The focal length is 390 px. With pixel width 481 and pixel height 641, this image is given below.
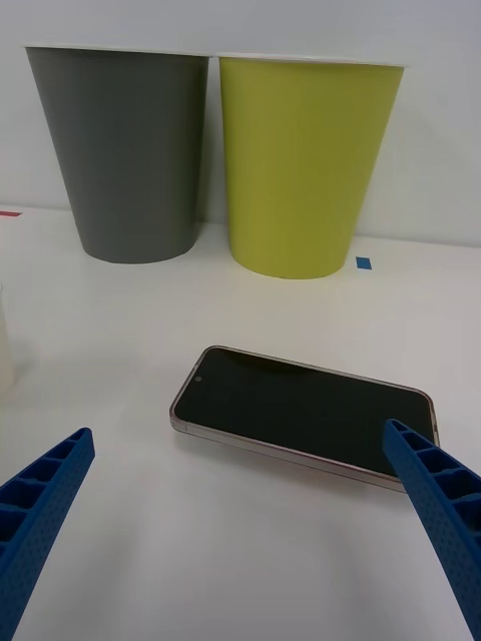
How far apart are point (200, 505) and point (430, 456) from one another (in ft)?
0.494

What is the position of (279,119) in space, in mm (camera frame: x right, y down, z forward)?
(39, -195, 378)

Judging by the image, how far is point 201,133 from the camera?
485 millimetres

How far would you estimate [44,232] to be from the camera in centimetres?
57.6

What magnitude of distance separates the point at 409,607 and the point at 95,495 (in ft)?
0.590

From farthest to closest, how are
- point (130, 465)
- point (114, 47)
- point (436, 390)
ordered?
point (114, 47), point (436, 390), point (130, 465)

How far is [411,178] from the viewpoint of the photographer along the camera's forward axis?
1.845 ft

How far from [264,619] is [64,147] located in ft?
1.512

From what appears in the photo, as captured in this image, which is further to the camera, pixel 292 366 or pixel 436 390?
pixel 436 390

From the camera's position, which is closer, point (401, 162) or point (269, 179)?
point (269, 179)

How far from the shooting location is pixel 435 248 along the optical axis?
59.2cm

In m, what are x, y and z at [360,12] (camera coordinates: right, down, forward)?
(0.144, -0.367, 0.462)

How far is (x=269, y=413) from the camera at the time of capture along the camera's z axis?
0.809 ft

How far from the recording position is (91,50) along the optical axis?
1.172 feet

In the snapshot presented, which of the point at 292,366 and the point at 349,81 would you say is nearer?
the point at 292,366

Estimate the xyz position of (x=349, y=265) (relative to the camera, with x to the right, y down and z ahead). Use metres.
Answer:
(0.147, -0.074, 0.525)

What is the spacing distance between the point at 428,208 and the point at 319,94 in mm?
312

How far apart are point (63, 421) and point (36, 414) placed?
23mm

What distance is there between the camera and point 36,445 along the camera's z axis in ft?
0.864

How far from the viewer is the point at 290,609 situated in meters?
0.190

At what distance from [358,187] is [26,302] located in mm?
382

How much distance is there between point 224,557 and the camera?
20.9cm

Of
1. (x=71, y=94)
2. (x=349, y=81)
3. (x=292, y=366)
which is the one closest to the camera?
(x=292, y=366)
